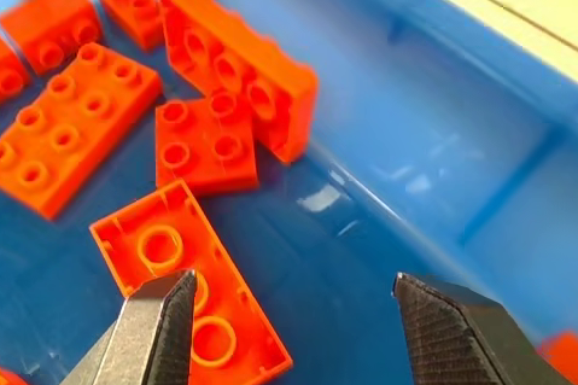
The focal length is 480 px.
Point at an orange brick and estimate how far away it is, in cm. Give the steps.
Location: (59, 138)
Edge pixels: (10, 194), (126, 59)
Apparent span = sqrt((126 - 10)^2 + (194 - 59)^2) = 178 px
Physical span: about 6.5 cm
Depth = focal length * physical span / apparent span = 480 * 6.5 / 178 = 17.5 cm
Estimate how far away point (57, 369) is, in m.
0.139
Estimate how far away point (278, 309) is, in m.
0.140
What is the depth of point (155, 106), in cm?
17.8
